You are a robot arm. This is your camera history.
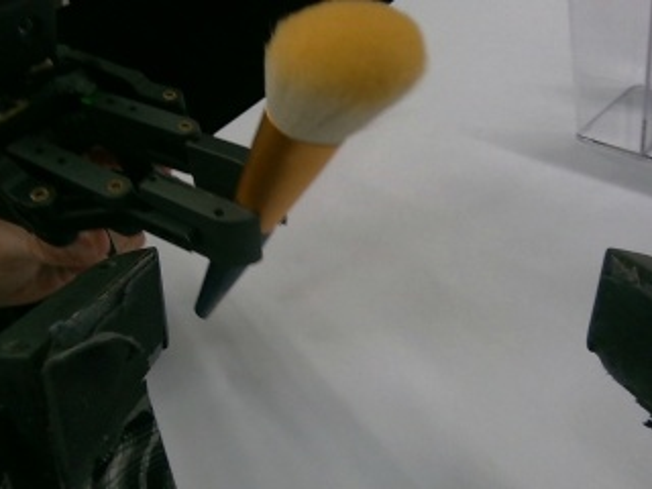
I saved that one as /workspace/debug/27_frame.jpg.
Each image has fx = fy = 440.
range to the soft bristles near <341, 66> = 9.2 centimeters
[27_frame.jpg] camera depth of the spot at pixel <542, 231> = 24.2 centimeters
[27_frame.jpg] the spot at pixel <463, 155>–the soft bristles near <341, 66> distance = 23.7 centimeters
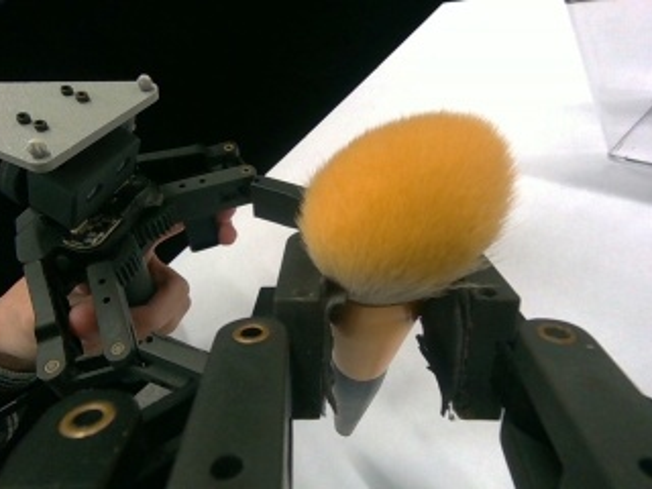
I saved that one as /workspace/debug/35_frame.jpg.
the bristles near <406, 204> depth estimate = 6.5 centimeters
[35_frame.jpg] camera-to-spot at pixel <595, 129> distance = 27.9 centimeters
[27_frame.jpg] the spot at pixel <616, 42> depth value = 20.8 centimeters
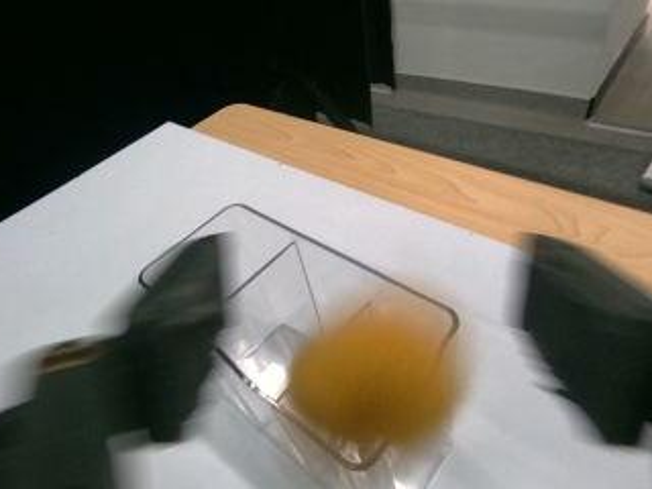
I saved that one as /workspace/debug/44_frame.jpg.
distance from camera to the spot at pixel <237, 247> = 22.9 centimeters
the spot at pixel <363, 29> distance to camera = 124.6 centimeters
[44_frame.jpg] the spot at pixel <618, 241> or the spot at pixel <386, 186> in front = The spot at pixel <618, 241>
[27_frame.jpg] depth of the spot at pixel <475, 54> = 38.6 centimeters
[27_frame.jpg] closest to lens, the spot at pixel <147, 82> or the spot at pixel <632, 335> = The spot at pixel <632, 335>
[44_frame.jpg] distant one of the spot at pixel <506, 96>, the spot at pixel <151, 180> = The spot at pixel <506, 96>
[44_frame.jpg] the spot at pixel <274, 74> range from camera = 135.7 centimeters
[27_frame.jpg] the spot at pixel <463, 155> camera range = 30.8 centimeters
